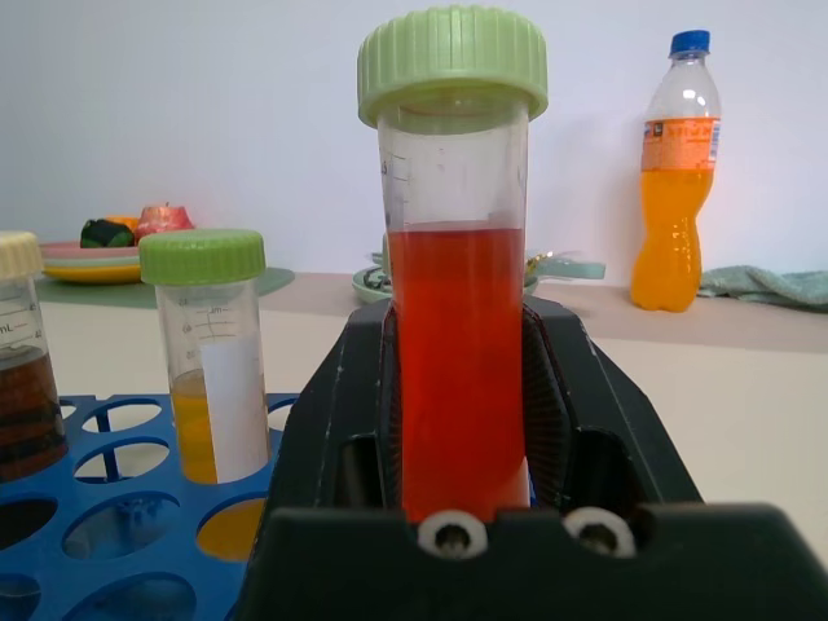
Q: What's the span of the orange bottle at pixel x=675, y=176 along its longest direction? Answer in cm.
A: 25.1 centimeters.
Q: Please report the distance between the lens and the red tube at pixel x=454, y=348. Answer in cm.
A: 8.4 centimeters.
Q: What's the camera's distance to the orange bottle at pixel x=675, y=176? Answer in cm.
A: 46.3 centimeters.
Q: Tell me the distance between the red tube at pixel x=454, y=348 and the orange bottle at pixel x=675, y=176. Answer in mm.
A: 462 millimeters.
